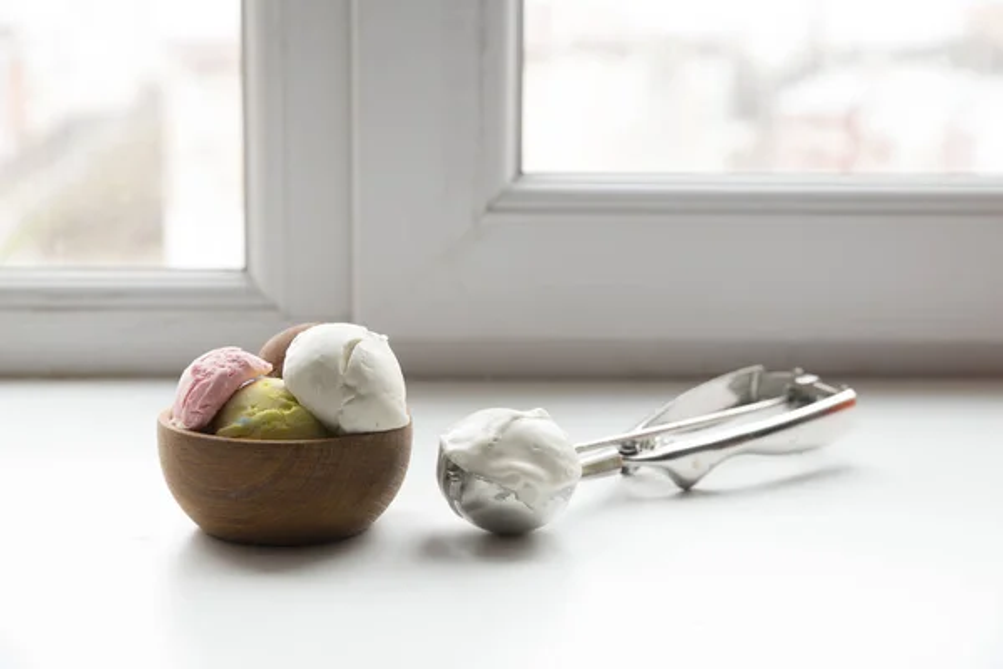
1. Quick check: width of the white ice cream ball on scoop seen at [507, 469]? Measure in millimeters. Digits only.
56
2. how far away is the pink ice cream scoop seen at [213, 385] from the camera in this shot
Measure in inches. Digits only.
30.8
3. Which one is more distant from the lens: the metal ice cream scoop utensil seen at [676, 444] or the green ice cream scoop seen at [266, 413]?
metal ice cream scoop utensil
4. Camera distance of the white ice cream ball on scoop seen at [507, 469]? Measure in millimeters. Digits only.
791
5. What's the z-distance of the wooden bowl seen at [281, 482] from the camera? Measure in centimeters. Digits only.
76.6
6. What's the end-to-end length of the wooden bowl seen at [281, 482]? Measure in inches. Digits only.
3.6
